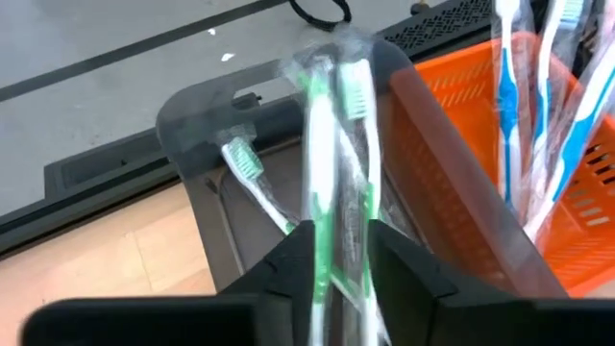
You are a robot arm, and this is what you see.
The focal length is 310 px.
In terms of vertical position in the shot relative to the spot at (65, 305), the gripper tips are further up.
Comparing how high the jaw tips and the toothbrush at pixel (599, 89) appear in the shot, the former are lower.
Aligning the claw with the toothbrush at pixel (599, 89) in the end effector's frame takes 16.0cm to the right and 4.1cm up.
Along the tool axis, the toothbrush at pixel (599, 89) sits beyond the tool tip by 9.2cm.
